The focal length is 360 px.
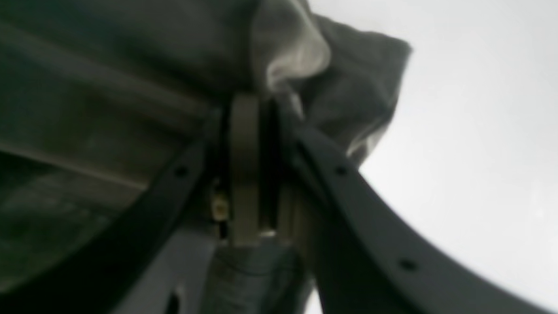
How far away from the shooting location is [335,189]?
0.258 feet

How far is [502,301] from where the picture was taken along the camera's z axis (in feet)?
0.176

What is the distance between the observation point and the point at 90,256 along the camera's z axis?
0.059m

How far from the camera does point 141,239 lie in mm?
64

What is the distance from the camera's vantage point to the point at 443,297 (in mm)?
53

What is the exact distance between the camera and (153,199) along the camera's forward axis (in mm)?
76

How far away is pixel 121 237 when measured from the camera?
6.4 cm

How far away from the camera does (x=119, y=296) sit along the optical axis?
0.169 ft

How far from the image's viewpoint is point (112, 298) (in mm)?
51

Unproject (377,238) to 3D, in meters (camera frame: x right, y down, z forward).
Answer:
(0.017, 0.014, 0.065)
